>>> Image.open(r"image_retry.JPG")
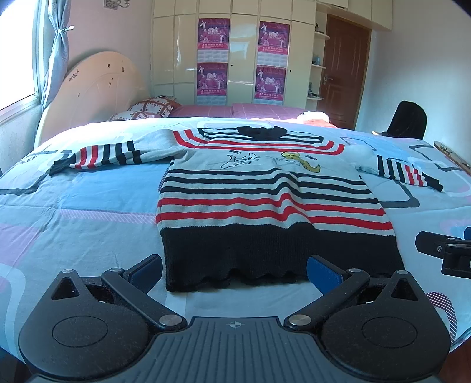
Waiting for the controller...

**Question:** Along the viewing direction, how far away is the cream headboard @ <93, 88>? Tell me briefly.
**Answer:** The estimated depth of the cream headboard @ <93, 88> from the camera is 46.0 in.

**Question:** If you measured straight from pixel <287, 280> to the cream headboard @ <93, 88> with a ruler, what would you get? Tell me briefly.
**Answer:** The direct distance between pixel <287, 280> and the cream headboard @ <93, 88> works out to 66.6 in.

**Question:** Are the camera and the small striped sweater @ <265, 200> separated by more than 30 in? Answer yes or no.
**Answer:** No.

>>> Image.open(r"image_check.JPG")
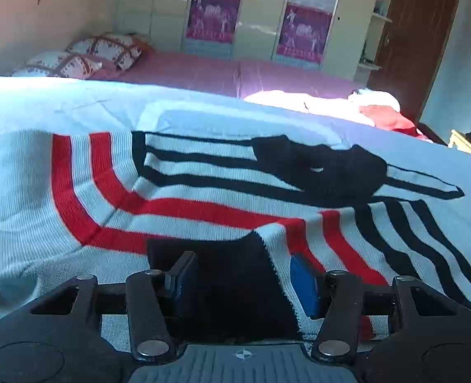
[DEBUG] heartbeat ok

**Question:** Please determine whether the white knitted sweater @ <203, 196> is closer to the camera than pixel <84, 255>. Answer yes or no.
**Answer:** No.

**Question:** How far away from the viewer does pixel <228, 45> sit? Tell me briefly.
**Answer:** From where the picture was taken, pixel <228, 45> is about 92.4 in away.

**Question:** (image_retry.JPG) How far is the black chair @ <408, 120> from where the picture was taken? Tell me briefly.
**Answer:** The black chair @ <408, 120> appears at a camera distance of 81.3 in.

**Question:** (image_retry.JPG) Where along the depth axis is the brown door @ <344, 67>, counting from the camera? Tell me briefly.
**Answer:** In camera coordinates, the brown door @ <344, 67> has a depth of 110.7 in.

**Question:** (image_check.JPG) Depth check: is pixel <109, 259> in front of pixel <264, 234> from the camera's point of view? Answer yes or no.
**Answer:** Yes.

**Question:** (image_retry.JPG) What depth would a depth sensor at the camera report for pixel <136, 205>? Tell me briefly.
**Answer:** From where the picture was taken, pixel <136, 205> is about 13.5 in away.

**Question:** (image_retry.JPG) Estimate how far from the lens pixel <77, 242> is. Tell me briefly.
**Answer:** Looking through the camera, pixel <77, 242> is about 10.2 in away.

